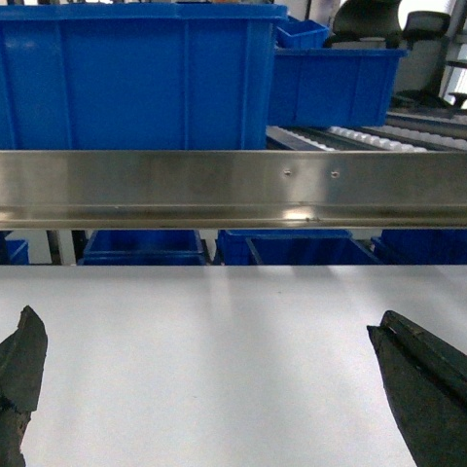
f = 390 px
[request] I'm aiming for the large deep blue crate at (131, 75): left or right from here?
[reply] left
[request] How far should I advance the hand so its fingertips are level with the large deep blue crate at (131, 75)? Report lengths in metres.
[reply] approximately 0.395 m
